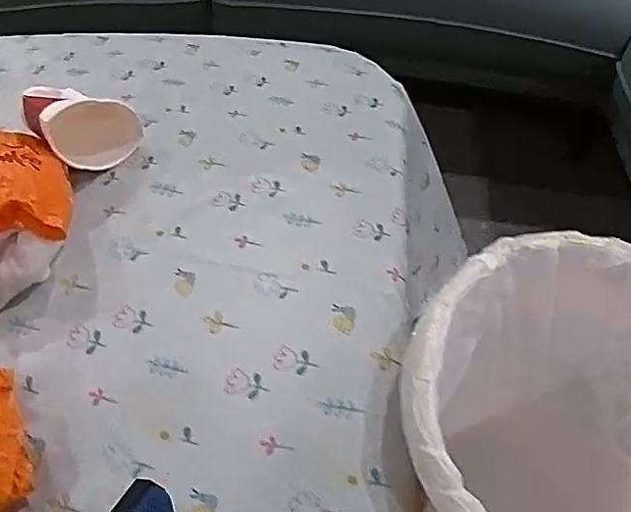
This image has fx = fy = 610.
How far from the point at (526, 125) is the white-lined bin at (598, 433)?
0.930 m
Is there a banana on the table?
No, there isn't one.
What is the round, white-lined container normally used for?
Holding rubbish.
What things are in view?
A table with a flower-patterned white cover, a cup on its side, crumpled orange packaging, a white-lined bin and dark seating behind.
